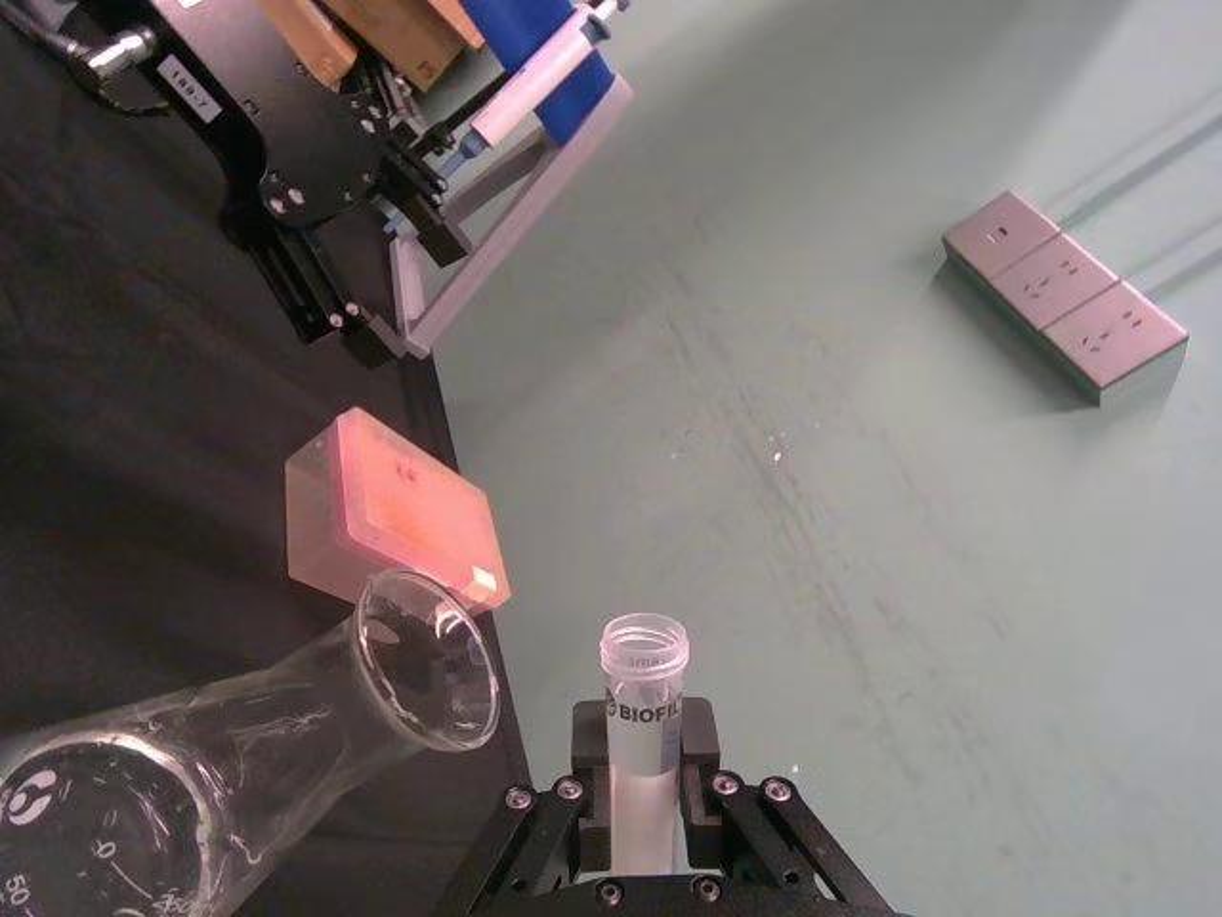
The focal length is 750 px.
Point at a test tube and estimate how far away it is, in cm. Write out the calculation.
Position in the image: (642, 810)
Edges: (610, 744), (678, 744)
Size in pixels = 678 − 610 = 68 px
Real size ≈ 1.3 cm
Distance from the camera = focal length × real size ÷ size in pixels = 750 × 1.3 ÷ 68 = 14.3 cm
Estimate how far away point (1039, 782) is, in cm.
61.1
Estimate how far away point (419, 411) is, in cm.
59.1
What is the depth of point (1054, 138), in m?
0.85
